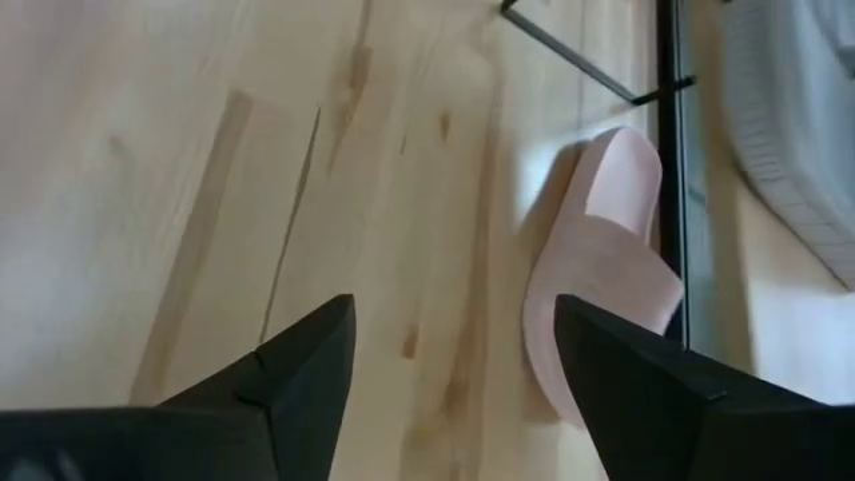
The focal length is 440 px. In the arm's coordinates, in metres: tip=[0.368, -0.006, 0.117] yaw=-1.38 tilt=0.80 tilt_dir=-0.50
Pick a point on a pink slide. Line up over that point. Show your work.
Pink slide: pixel (601, 265)
Where the gripper would land: (301, 324)
Offset right in the picture ≈ 0.186 m
Offset up in the picture ≈ 0.040 m
Picture right, in the arm's axes = (cos(yaw), sin(yaw)) = (cos(-1.38), sin(-1.38)) = (0.190, -0.982)
Picture up, in the arm's axes = (-sin(yaw), cos(yaw)) = (0.982, 0.190)
Move = offset right × picture right + offset up × picture up = 0.186 × (0.190, -0.982) + 0.040 × (0.982, 0.190) = (0.075, -0.175) m
Goal = tip + move = (0.368, -0.006) + (0.075, -0.175) = (0.443, -0.181) m
Distance to move = √(0.075² + (-0.175)²) = 0.190 m
Lined up before moving (within 0.02 m)? 0.190 ≥ 0.02, so no
